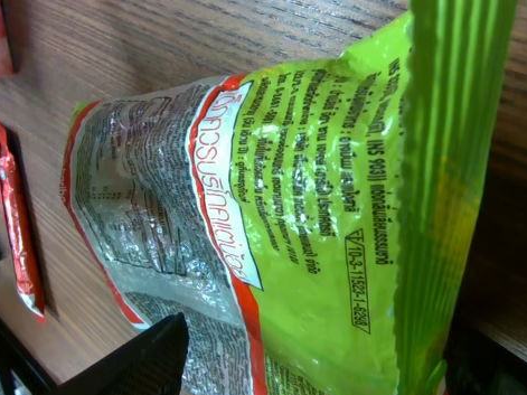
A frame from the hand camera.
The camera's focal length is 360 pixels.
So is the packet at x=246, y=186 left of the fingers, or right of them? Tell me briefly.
Left, as far as I can tell.
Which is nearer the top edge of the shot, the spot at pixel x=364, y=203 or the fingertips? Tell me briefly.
The spot at pixel x=364, y=203 is closer to the top edge than the fingertips.
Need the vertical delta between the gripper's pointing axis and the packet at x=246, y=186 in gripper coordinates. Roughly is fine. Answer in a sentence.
Offset is 4 centimeters up.
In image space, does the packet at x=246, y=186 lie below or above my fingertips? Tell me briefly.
In the image, the packet at x=246, y=186 is above the fingertips.
